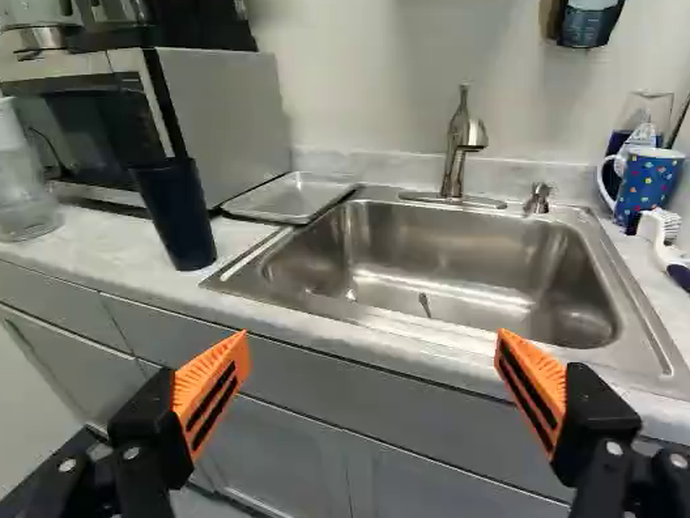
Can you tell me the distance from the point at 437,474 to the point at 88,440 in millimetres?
1338

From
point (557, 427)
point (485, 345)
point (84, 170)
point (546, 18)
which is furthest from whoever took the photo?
point (84, 170)

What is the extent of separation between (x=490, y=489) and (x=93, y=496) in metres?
0.49

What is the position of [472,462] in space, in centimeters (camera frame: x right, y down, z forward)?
(17.1, 27.4, 39.5)

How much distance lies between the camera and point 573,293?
0.54 m

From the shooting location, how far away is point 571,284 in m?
0.55

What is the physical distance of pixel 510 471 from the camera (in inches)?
14.77

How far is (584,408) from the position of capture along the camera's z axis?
104mm

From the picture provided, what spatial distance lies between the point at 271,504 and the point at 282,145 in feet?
3.19

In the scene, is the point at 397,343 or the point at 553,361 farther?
the point at 397,343

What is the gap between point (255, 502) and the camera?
33.27 inches

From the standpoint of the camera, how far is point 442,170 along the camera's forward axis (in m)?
0.82

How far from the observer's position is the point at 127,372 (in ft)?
2.33

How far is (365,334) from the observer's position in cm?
38.1

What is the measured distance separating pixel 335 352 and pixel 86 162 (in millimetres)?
770

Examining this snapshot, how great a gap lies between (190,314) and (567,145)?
2.829 feet

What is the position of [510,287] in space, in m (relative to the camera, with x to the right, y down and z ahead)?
(0.398, 0.069, 0.715)

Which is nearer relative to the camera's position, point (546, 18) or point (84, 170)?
point (546, 18)

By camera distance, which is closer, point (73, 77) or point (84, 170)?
point (73, 77)

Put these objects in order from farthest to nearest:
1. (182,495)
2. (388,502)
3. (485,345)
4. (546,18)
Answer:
(182,495)
(546,18)
(388,502)
(485,345)

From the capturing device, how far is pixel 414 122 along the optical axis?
0.82 meters

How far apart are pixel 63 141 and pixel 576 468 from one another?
105.6 cm

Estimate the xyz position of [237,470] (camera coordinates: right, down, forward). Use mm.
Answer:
(-267, 527, 776)
